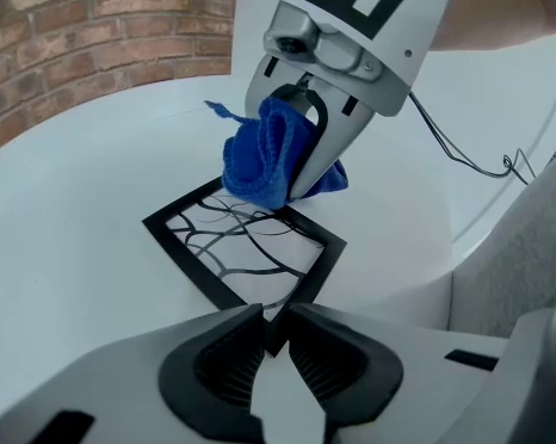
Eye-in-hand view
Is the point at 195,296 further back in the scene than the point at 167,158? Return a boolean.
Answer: false
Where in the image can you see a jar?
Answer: not in frame
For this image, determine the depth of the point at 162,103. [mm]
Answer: around 315 millimetres
